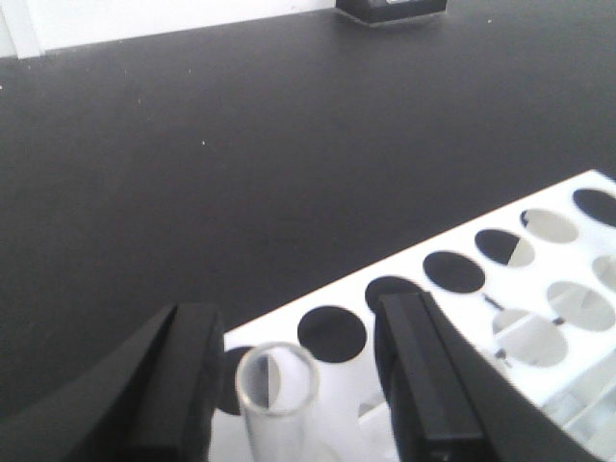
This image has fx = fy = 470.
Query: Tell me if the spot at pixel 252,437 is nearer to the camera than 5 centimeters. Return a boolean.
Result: false
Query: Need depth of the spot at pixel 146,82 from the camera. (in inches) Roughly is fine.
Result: That's 21 inches.
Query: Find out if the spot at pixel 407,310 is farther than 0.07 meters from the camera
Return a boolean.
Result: true
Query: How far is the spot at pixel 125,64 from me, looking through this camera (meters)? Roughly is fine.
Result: The spot at pixel 125,64 sits about 0.56 meters away.
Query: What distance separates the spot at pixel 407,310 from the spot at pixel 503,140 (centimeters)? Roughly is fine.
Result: My estimate is 40 centimeters.
